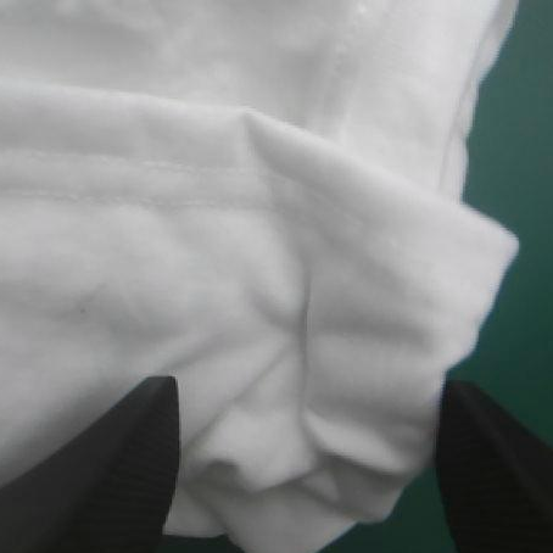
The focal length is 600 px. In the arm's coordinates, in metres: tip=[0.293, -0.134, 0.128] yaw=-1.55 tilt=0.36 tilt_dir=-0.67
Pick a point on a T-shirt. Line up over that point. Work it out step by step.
T-shirt: pixel (219, 244)
Spot straight below the gripper: (299, 408)
Offset right in the image ≈ -0.017 m
Offset up in the image ≈ 0.035 m
Image right, in the arm's axes = (cos(yaw), sin(yaw)) = (cos(-1.55), sin(-1.55)) = (0.021, -1.000)
Image up, in the arm's axes = (-sin(yaw), cos(yaw)) = (1.000, 0.021)
Move = offset right × image right + offset up × image up = -0.017 × (0.021, -1.000) + 0.035 × (1.000, 0.021) = (0.035, 0.018) m
Goal = tip + move = (0.293, -0.134) + (0.035, 0.018) = (0.328, -0.116) m
Length of the move = √(0.035² + 0.018²) = 0.039 m
Lined up before moving (within 0.02 m)? 0.039 ≥ 0.02, so no
